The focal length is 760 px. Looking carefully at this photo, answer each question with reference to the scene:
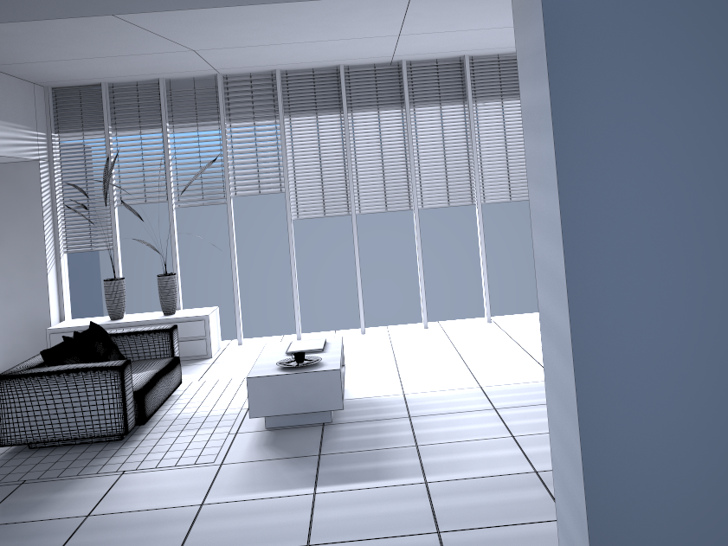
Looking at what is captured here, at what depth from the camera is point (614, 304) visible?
247 cm

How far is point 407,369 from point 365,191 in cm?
255

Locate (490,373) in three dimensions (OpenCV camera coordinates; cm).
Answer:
(106, 83, 650)

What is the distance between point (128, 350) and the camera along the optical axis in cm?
679

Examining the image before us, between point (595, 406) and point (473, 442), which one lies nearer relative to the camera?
point (595, 406)

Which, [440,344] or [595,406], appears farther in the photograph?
[440,344]

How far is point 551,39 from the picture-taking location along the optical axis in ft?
7.78

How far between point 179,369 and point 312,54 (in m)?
3.36

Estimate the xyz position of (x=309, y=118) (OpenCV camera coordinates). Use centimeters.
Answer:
(-63, -177, 860)

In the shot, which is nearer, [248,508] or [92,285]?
[248,508]

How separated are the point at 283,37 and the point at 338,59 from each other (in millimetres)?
1431

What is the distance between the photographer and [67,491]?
4698 mm

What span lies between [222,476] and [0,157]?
4.49 meters

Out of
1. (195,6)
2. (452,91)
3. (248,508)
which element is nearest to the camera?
(195,6)

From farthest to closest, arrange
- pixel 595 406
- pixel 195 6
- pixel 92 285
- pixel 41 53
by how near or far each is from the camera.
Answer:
pixel 92 285 → pixel 41 53 → pixel 595 406 → pixel 195 6

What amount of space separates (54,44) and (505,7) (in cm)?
383

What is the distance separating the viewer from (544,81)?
2.08 m

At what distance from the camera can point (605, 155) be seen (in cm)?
241

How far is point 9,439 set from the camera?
542 centimetres

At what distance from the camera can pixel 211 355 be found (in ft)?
26.8

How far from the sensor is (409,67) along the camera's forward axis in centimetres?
856

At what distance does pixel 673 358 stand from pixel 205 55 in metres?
5.98

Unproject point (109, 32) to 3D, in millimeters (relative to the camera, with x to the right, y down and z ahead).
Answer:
(-2069, -1946, 6046)
